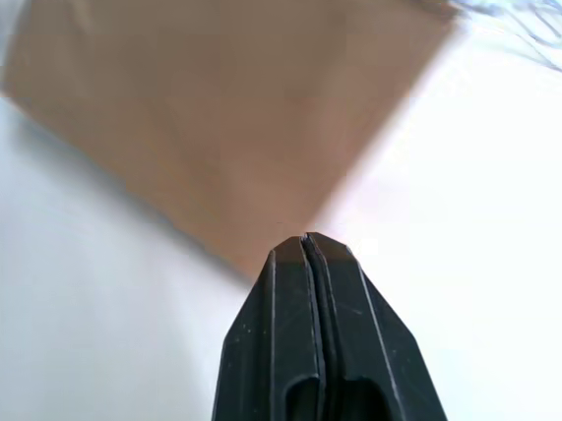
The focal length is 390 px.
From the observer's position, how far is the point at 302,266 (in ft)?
0.24

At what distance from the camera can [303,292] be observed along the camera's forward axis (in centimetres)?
6.8

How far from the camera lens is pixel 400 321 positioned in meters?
0.07

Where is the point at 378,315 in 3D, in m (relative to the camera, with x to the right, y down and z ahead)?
(0.016, 0.018, 0.066)

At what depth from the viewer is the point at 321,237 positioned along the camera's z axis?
0.289 feet

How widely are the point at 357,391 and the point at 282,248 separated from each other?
34mm

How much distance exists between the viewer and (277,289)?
0.225 ft

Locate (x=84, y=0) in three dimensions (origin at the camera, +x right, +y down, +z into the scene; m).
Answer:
(-0.084, -0.090, 0.162)

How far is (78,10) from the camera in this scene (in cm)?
16.4

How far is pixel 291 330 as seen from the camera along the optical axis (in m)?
0.06

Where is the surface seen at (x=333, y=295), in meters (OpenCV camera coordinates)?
(0.009, 0.014, 0.066)

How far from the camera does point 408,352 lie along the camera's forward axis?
62 mm

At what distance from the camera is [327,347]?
6.0cm
